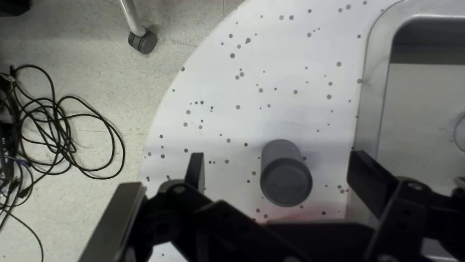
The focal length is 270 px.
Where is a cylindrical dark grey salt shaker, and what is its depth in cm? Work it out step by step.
Position in the image: (286, 182)
Opposite edges: (261, 173), (310, 173)
Size in pixels = 310 - 261 = 49 px
True size ≈ 2.5 cm
Depth = focal length * true size / size in pixels = 270 * 2.5 / 49 = 13.8 cm
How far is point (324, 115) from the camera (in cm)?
18.3
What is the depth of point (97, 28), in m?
0.758
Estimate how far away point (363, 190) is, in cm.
13.9
